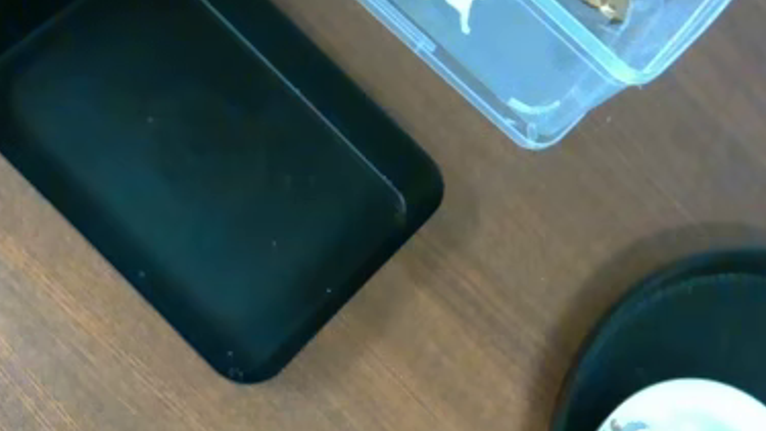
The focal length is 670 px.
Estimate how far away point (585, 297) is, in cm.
46.0
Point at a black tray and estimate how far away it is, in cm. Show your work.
Location: (217, 158)
Edges: (79, 229), (289, 20)
Size in pixels = sqrt((289 - 79)**2 + (229 - 20)**2) = 296 px
Physical size ~ 19.7 cm
Depth = focal length * physical size / size in pixels = 670 * 19.7 / 296 = 44.6 cm
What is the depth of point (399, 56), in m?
0.468
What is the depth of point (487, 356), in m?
0.437
